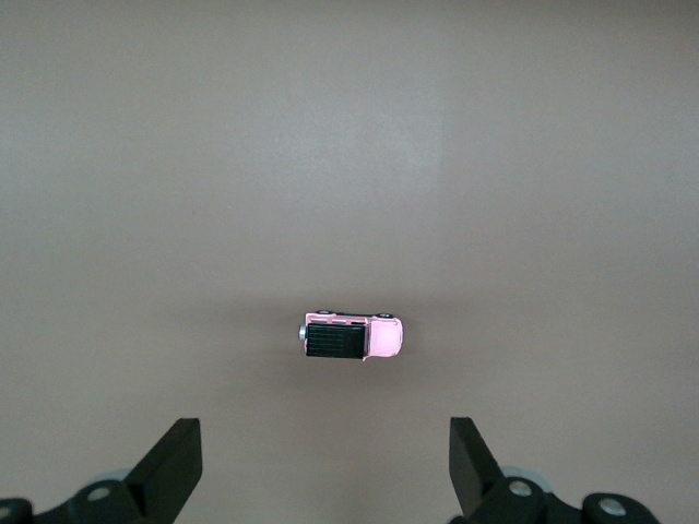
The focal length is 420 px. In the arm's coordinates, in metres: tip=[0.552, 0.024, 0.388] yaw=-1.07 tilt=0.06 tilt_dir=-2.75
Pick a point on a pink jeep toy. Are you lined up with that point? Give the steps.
Pink jeep toy: pixel (335, 335)
Where the gripper would land: (347, 268)
Gap right in the image ≈ -0.014 m
Gap up in the image ≈ -0.075 m
Image right, in the arm's axes = (cos(yaw), sin(yaw)) = (cos(-1.07), sin(-1.07)) = (0.480, -0.877)
Image up, in the arm's axes = (-sin(yaw), cos(yaw)) = (0.877, 0.480)
Move = gap right · image right + gap up · image up = -0.014 · (0.480, -0.877) + (-0.075) · (0.877, 0.480) = (-0.072, -0.024) m
Goal = tip + move = (0.552, 0.024) + (-0.072, -0.024) = (0.480, 0.000) m
Distance to move = √((-0.072)² + (-0.024)²) = 0.076 m
Lined up (within 0.02 m)? 0.076 ≥ 0.02, so no
